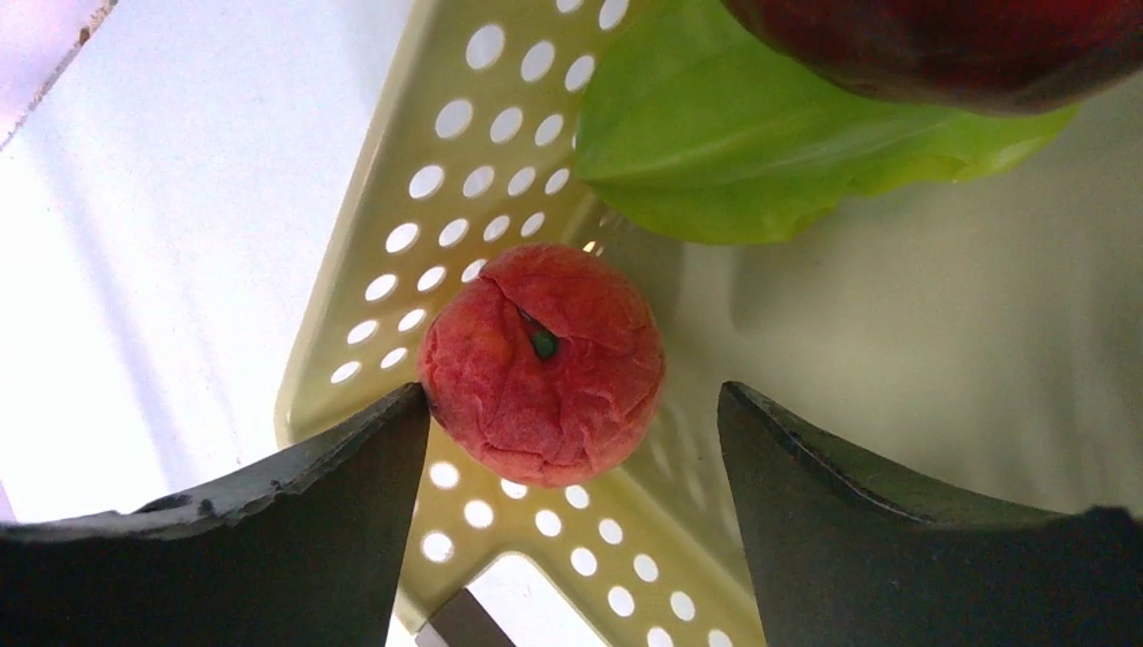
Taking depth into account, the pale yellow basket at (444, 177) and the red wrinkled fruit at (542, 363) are 4.6 centimetres apart.
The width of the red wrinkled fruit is 5.6 centimetres.
